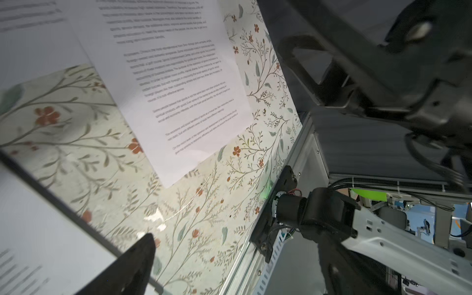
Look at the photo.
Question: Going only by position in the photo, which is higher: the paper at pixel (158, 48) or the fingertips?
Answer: the paper at pixel (158, 48)

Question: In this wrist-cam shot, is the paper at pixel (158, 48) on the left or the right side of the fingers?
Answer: left

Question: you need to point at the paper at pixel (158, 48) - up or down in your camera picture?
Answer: up

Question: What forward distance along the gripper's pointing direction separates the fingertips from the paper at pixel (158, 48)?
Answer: 18.5 centimetres

